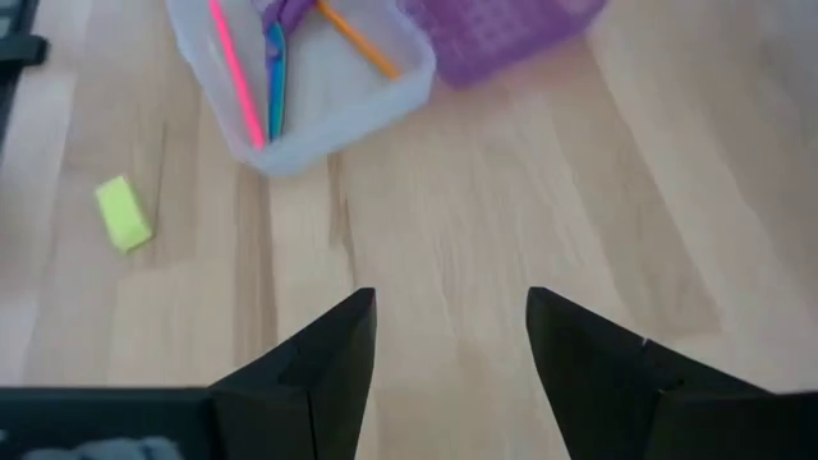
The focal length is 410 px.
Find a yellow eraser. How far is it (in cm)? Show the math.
Location: (129, 231)
Opposite edges: (105, 222), (138, 207)
Apparent size = sqrt((138 - 105)^2 + (222 - 207)^2) = 36 px
Real size: about 2.1 cm
Distance = focal length * real size / apparent size = 410 * 2.1 / 36 = 23.9 cm
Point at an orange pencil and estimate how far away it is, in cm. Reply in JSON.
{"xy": [359, 40], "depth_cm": 29.1}
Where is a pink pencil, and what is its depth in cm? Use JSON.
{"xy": [239, 82], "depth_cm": 28.9}
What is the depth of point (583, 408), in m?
0.078
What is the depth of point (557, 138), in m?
0.262
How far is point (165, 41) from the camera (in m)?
0.311
